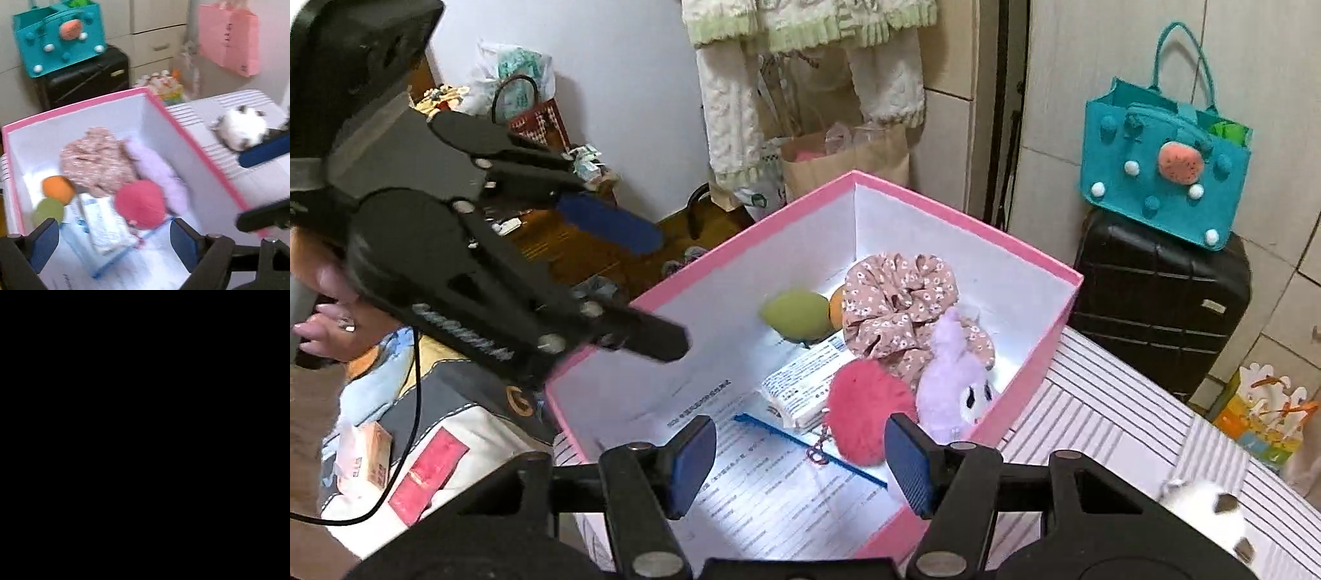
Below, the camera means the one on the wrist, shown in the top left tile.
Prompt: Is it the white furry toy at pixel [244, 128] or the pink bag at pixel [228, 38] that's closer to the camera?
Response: The white furry toy is nearer.

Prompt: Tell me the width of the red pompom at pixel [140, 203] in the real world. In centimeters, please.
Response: roughly 5.7 centimeters

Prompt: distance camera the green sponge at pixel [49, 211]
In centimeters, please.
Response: Roughly 30.5 centimeters from the viewpoint.

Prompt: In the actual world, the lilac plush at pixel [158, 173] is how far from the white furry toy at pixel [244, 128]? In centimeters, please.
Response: The distance is about 17.7 centimeters.

